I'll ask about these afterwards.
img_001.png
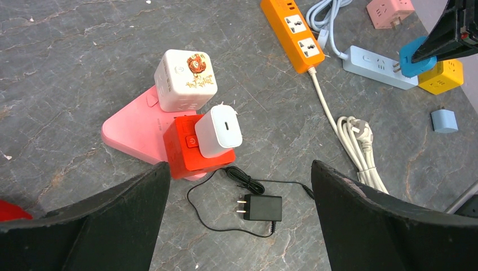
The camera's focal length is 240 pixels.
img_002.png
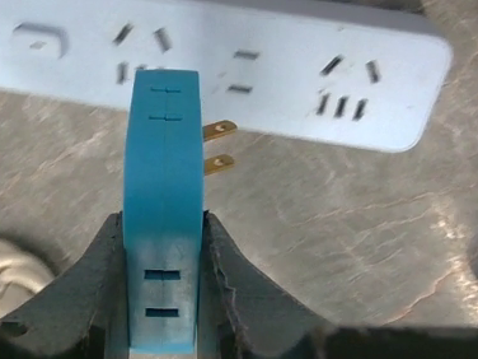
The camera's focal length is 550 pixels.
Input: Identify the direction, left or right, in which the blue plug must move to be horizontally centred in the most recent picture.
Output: Right
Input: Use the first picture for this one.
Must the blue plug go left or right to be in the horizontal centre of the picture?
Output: Left
